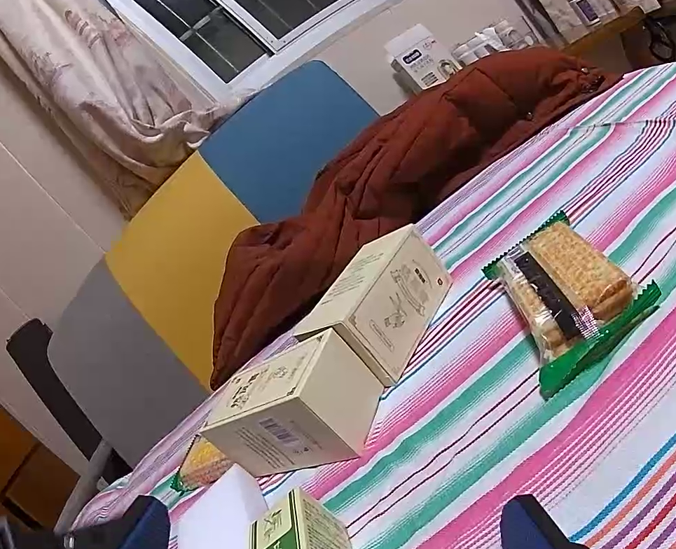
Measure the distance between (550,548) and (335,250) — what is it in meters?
0.373

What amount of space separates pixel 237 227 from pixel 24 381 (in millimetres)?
1072

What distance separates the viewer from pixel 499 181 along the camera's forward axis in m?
0.381

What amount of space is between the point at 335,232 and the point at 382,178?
0.077 metres

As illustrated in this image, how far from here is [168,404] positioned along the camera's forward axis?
100.1 centimetres

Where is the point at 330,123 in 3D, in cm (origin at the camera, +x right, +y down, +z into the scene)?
(-1.7, -35.3, 95.9)

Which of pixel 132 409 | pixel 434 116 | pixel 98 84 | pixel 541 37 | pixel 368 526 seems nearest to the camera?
pixel 368 526

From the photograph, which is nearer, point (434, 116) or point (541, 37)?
point (434, 116)

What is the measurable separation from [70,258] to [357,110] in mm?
971

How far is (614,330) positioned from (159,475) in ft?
1.364

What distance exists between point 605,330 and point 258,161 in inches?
36.09

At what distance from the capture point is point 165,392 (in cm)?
99.9

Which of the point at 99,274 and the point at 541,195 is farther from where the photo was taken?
the point at 99,274

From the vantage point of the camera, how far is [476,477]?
13.6 centimetres

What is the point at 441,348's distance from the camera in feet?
0.755

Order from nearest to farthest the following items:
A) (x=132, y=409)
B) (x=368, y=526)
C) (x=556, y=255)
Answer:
(x=368, y=526) < (x=556, y=255) < (x=132, y=409)

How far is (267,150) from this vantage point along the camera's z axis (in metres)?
0.965

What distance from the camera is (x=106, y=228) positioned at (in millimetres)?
1198

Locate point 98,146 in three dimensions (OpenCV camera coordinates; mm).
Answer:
(-617, -372, 985)

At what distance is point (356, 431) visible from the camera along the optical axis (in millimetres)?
205

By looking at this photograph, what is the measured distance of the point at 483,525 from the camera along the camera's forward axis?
117 mm

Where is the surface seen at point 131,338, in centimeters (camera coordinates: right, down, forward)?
(-52.3, 14.2, 99.8)
